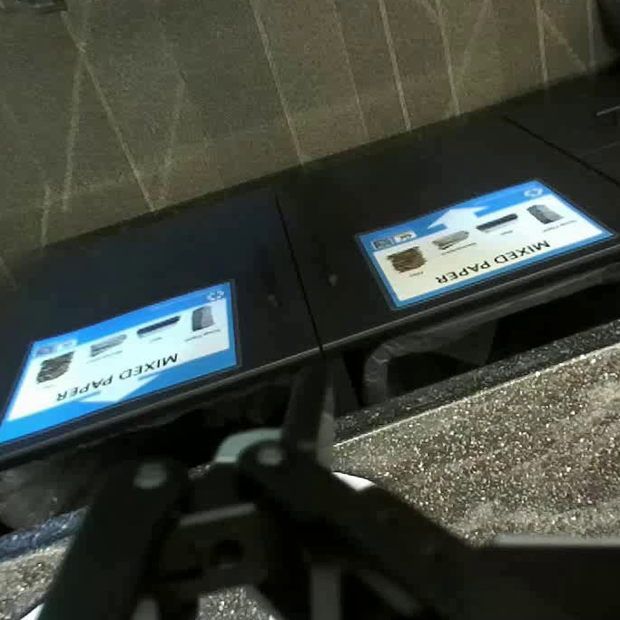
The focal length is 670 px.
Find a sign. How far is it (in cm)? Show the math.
Location: (438, 253)
Opposite edges: (377, 272), (575, 209)
Apparent span = sqrt((575 - 377)**2 + (272 - 209)**2) = 208 px
Actual span ~ 26.8 cm
Distance = focal length * actual span / apparent span = 670 * 26.8 / 208 = 86.3 cm
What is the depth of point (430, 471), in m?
0.627
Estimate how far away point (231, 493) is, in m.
0.112
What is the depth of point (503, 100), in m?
1.350
